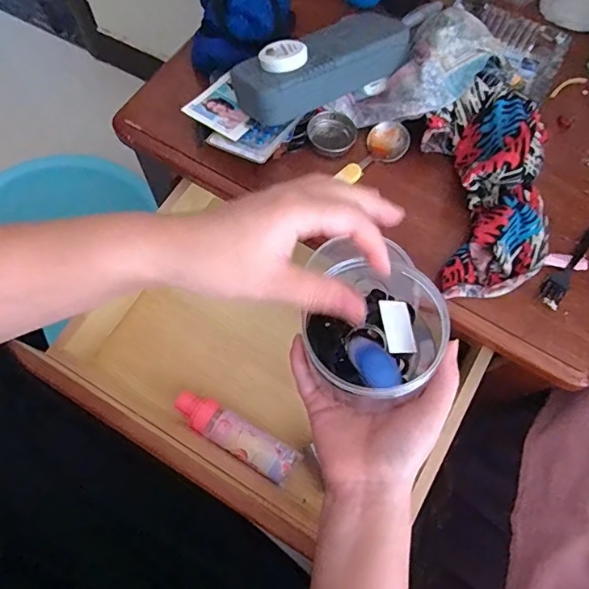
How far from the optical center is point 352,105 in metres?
0.45

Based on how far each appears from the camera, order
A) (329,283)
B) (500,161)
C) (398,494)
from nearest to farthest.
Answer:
(329,283) < (398,494) < (500,161)

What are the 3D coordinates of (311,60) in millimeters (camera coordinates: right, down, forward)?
(14, -196, 396)

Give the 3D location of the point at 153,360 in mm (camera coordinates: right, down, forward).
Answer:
(-153, 72, 513)

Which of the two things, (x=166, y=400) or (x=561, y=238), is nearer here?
(x=561, y=238)

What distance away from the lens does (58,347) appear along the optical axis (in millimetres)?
461

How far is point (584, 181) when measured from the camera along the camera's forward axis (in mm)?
449

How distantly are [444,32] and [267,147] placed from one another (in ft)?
0.58

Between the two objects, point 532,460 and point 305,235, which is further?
point 532,460

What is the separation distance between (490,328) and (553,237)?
0.11 m

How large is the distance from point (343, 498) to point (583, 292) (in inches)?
10.64

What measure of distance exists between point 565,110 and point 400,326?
0.31 m

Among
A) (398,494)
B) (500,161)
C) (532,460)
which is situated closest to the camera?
(398,494)

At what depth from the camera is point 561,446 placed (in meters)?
0.45

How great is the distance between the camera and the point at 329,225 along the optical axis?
26.9 cm

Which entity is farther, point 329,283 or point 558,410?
point 558,410

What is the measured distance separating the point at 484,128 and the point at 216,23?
0.26 m

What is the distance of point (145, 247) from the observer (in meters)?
0.25

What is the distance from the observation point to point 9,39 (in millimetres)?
1136

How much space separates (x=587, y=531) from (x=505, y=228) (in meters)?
0.26

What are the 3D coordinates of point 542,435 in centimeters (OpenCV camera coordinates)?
(24.7, 14.0, 47.3)

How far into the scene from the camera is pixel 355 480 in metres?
0.32

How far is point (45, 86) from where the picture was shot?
1193mm
